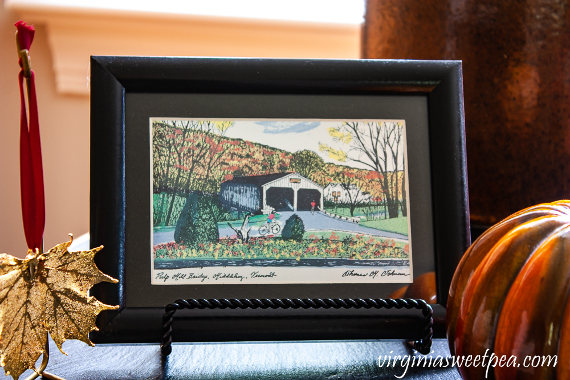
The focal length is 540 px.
If I drew a straight line from the framed postcard at (275, 193) to the spot at (438, 182), how long would it be, in millimeters?
Answer:
Approx. 97 mm
If I drew a straight line from the black wire easel stand at (297, 305) to the spot at (540, 65), how long would it be, in millimeters?
Answer:
Approx. 223 mm
If I drew a straight line from the red velvet ribbon at (30, 166) to the black picture frame at (240, 90), how long would it be, in millimeters?
Answer:
Approx. 123 mm
